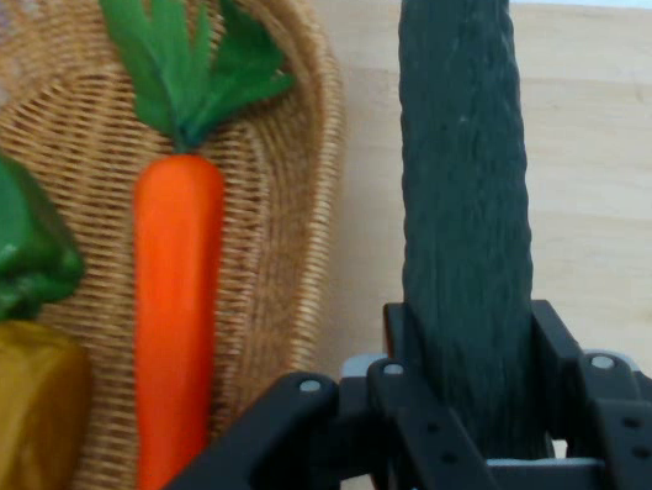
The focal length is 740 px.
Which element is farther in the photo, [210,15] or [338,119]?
[210,15]

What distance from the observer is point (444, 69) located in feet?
0.581

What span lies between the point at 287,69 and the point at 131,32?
0.083m

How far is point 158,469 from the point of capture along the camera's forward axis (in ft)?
0.957

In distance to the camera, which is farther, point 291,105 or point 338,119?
point 291,105

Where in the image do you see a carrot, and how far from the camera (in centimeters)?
(176, 320), 31.0 centimeters

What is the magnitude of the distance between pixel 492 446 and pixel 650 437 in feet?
0.176

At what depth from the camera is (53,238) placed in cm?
32.2

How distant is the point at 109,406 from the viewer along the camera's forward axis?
1.090ft

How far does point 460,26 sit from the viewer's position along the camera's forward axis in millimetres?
177

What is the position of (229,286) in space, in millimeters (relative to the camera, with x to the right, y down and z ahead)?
(-44, 19, 346)

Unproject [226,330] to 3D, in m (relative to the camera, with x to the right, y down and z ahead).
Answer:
(-0.045, 0.039, 0.338)

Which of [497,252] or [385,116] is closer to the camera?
[497,252]

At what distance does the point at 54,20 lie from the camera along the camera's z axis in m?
0.405

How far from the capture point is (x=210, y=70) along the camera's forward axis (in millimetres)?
370

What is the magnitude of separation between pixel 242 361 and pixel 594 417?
228mm

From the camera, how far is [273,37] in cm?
36.2

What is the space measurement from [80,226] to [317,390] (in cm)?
25.9
